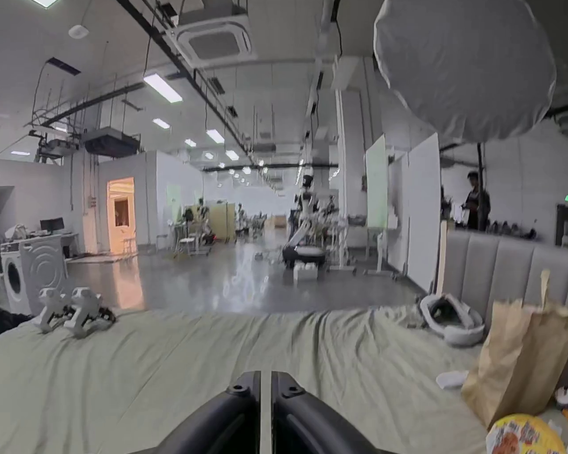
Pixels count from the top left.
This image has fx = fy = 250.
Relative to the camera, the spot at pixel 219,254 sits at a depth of 5.66 m.
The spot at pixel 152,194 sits 6.58 m from the camera.
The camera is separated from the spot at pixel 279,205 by 7.18 m.
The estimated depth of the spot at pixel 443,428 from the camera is 0.32 m.
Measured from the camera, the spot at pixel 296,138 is 7.62 m away.
